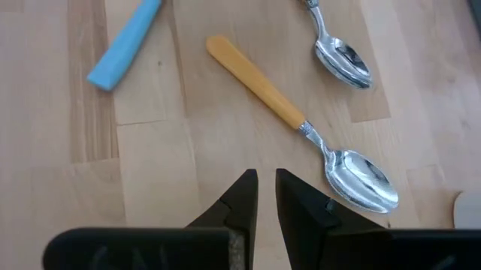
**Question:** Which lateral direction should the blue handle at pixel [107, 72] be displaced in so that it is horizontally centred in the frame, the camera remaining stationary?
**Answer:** right

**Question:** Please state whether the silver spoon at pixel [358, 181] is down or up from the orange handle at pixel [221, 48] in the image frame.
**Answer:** down

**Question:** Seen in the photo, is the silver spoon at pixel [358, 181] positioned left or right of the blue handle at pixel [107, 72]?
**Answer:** right

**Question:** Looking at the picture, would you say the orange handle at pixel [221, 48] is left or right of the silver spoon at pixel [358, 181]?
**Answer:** left

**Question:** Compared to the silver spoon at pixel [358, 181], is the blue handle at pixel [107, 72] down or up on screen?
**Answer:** up

